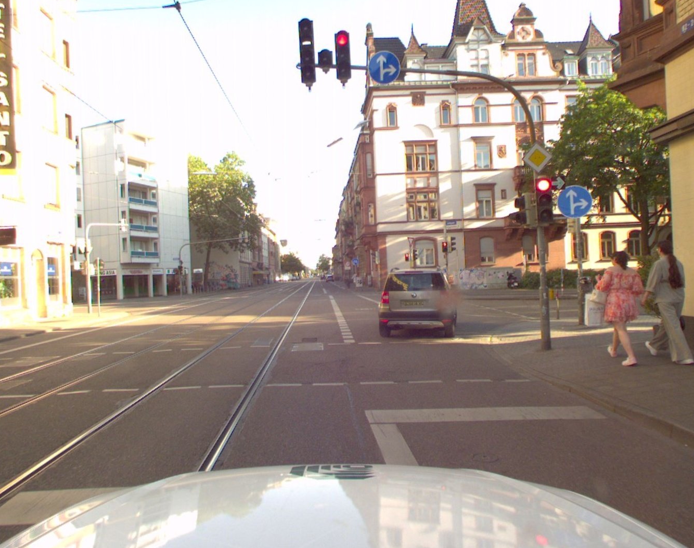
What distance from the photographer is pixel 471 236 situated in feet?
140

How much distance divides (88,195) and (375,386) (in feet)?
176

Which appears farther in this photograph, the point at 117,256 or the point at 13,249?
the point at 117,256

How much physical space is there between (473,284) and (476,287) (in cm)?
36

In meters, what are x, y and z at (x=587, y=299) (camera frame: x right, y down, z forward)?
(3.65, 0.38, 7.85)

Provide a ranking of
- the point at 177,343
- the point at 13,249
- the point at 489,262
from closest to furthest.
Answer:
1. the point at 177,343
2. the point at 13,249
3. the point at 489,262

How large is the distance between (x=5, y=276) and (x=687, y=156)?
76.9 ft

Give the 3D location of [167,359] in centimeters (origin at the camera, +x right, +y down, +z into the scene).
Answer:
(-348, 164, 961)

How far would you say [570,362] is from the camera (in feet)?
27.0

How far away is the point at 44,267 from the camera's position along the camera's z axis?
72.2ft

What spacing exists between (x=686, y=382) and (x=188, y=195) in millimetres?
61816

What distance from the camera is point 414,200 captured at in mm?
42803

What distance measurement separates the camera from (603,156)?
30167 mm

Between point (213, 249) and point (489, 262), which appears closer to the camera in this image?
point (489, 262)

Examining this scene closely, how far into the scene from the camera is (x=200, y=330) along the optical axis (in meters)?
15.1

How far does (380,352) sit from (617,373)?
4142 mm

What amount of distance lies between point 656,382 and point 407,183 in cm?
3730

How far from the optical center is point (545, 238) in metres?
43.1

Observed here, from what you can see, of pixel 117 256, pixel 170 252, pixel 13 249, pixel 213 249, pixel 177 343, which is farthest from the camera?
pixel 213 249

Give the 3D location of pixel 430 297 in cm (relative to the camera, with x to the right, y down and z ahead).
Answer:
(187, 53, 1152)

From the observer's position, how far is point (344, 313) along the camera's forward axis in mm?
19375

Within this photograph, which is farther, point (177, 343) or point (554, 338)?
point (177, 343)

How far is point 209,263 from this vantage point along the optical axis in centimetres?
7673
